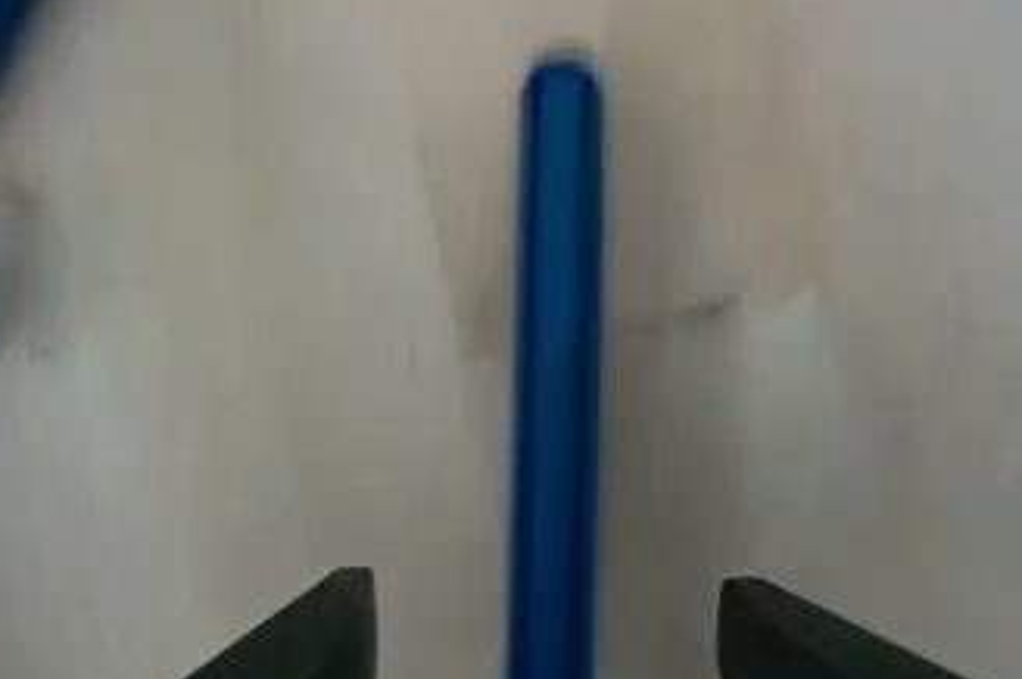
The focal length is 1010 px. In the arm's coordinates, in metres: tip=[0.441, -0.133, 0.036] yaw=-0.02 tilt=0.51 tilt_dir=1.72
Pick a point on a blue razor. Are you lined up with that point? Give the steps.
Blue razor: pixel (562, 462)
Going straight down, the gripper lands at: (550, 616)
Error right in the picture ≈ 0.002 m
Error up in the picture ≈ 0.017 m
Picture right, in the arm's axes = (cos(yaw), sin(yaw)) = (cos(-0.02), sin(-0.02)) = (1.000, -0.020)
Picture up, in the arm's axes = (-sin(yaw), cos(yaw)) = (0.020, 1.000)
Move = error right * picture right + error up * picture up = 0.002 * (1.000, -0.020) + 0.017 * (0.020, 1.000) = (0.002, 0.017) m
New position = tip + move = (0.441, -0.133) + (0.002, 0.017) = (0.443, -0.116) m
Length of the move = sqrt(0.002^2 + 0.017^2) = 0.017 m
Lined up (within 0.02 m)? 0.017 < 0.02, so yes
